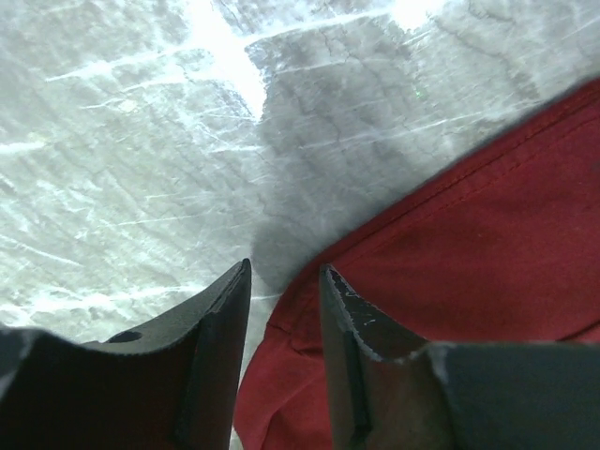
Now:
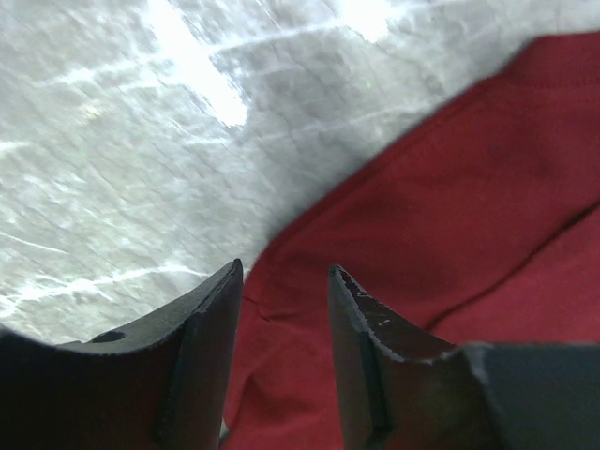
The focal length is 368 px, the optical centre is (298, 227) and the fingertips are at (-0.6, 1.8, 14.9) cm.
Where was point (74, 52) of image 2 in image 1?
[90, 41]
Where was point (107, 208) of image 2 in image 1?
[125, 220]
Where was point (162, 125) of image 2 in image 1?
[188, 128]
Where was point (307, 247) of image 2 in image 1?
[349, 274]
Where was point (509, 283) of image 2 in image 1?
[596, 331]
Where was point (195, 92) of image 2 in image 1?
[227, 90]
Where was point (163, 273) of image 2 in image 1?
[185, 292]
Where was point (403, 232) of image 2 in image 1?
[470, 264]
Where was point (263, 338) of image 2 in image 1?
[295, 373]
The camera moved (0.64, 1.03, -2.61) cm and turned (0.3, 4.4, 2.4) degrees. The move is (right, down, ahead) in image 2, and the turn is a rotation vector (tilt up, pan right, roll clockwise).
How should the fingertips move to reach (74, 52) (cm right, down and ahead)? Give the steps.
In image 1: (90, 41)
Lens distortion: small
Without the rotation = (90, 41) rotated by (-0.3, -4.4, -2.4) degrees = (43, 44)
Parallax in x = 43 - 74 = -31 px
Pixels from centre = 43 - 298 = -255 px
Depth = (focal length * move right - pixels from centre * move ahead) / parallax = (368 * 0.64 - (-255) * (-2.61)) / (-31) = (235.52 - 665.55) / (-31) = -430.03 / (-31) = 13.9 cm
Right of the camera ≈ -8.6 cm
Down from the camera ≈ -6.7 cm
Offset = (right, down, depth) - fingertips = (-8.6, -6.7, 13.9) - (-0.6, 1.8, 14.9) = (-8.0, -8.5, -1.0) cm
Would the fingertips close on that exact spot? no
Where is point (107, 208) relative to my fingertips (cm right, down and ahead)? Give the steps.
In image 1: (125, 220)
Lens distortion: small
Without the rotation = (125, 220) rotated by (-0.3, -4.4, -2.4) degrees = (89, 230)
Parallax in y = 230 - 208 = 22 px
Pixels from centre = 230 - 227 = 3 px
Depth = (focal length * move down - pixels from centre * move ahead) / parallax = (368 * 1.03 - 3 * (-2.61)) / 22 = (379.04 - (-7.83)) / 22 = 386.87 / 22 = 17.6 cm
Right of the camera = (x - centre x) * depth / focal length = (107 - 298) * 17.6 / 368 = -9.1 cm
Down from the camera = (y - centre y) * depth / focal length = (208 - 227) * 17.6 / 368 = -0.9 cm
Offset = (right, down, depth) - fingertips = (-9.1, -0.9, 17.6) - (-0.6, 1.8, 14.9) = (-8.5, -2.7, 2.7) cm
Would the fingertips close on that exact spot? no
